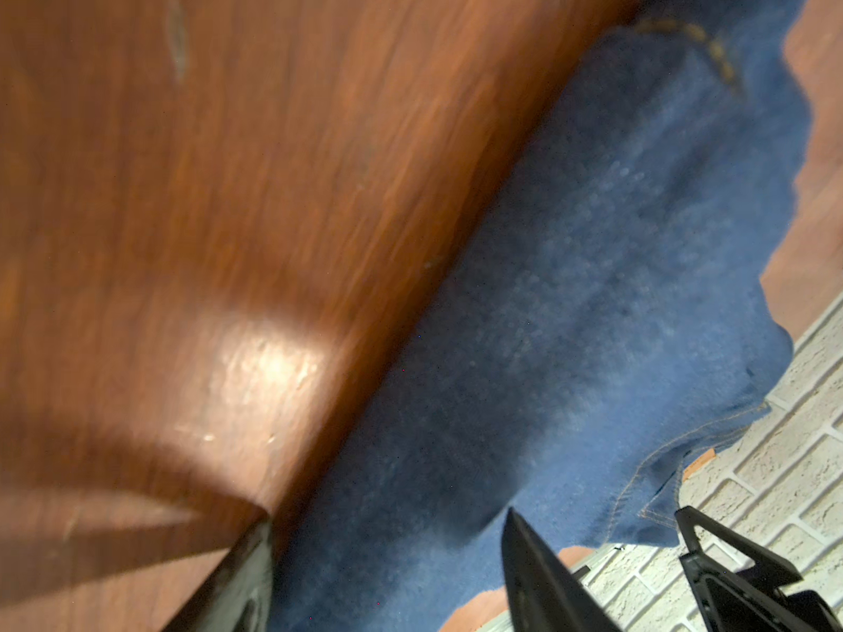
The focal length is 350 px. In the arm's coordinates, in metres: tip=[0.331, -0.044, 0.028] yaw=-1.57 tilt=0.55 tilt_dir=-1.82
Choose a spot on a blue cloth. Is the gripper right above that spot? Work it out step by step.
Blue cloth: pixel (530, 341)
Spot straight below the gripper: (385, 534)
Offset right in the image ≈ 0.035 m
Offset up in the image ≈ 0.048 m
Image right, in the arm's axes = (cos(yaw), sin(yaw)) = (cos(-1.57), sin(-1.57)) = (0.001, -1.000)
Image up, in the arm's axes = (-sin(yaw), cos(yaw)) = (1.000, 0.001)
Move = offset right · image right + offset up · image up = 0.035 · (0.001, -1.000) + 0.048 · (1.000, 0.001) = (0.048, -0.035) m
Goal = tip + move = (0.331, -0.044) + (0.048, -0.035) = (0.379, -0.079) m
Length of the move = √(0.048² + (-0.035)²) = 0.059 m
Lined up (within 0.02 m)? 0.059 ≥ 0.02, so no
